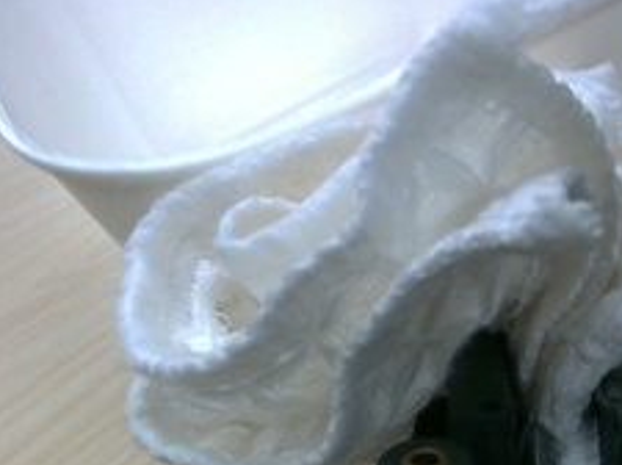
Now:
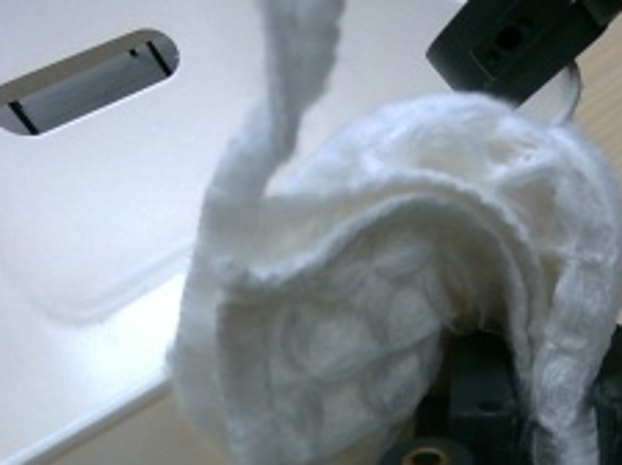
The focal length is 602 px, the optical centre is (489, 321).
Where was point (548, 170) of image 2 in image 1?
moved
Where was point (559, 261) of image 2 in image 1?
moved
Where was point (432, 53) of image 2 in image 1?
out of view
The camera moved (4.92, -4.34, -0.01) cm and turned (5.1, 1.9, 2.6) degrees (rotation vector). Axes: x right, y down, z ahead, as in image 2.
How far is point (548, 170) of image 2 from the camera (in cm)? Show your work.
Same point in image 1: it moved, so can't triangulate
Estimated depth ≈ 8.0 cm
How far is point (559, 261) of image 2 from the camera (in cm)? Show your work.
Same point in image 1: it moved, so can't triangulate
Estimated depth ≈ 8.4 cm
